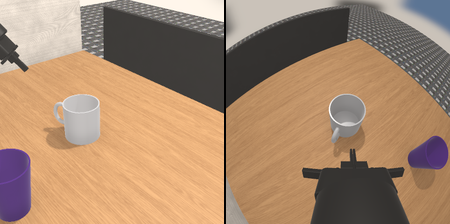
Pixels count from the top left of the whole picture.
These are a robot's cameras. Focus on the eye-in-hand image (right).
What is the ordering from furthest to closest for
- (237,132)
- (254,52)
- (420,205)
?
1. (254,52)
2. (237,132)
3. (420,205)

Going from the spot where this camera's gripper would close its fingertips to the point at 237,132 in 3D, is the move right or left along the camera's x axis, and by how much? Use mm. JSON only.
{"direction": "left", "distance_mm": 414}

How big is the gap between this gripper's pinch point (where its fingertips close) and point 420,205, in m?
0.354

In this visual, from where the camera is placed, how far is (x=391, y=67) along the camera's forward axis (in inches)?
20.15

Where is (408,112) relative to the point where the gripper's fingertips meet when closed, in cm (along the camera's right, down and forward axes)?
(24.1, -5.4, 23.7)

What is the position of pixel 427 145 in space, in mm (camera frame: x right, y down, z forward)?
(270, 104, 286)

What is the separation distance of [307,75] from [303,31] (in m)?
0.280

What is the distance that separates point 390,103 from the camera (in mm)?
417

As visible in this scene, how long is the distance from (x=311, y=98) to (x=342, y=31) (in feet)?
1.781

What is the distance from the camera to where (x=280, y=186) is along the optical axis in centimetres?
28.5

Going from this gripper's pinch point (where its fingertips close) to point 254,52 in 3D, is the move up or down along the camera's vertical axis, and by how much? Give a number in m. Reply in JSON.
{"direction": "up", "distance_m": 0.337}

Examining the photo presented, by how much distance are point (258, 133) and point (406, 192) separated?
0.524m

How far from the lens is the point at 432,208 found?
0.226 metres

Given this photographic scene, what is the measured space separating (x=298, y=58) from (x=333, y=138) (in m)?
0.567

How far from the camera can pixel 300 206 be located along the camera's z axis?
0.853ft

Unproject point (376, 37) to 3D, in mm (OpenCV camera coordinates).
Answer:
(848, -1699, 2300)

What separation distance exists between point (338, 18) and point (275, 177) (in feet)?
2.652

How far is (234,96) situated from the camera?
51.1 cm

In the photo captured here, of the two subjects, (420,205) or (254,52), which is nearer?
(420,205)

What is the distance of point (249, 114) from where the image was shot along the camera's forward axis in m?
0.392

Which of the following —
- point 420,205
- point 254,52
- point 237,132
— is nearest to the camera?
point 420,205

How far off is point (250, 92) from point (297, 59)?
338 millimetres

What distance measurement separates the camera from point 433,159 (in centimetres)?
26.1

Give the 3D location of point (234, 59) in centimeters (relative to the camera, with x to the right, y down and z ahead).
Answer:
(-48.9, -24.1, 38.2)

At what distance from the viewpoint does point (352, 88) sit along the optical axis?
444 mm

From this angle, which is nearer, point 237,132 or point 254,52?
point 237,132
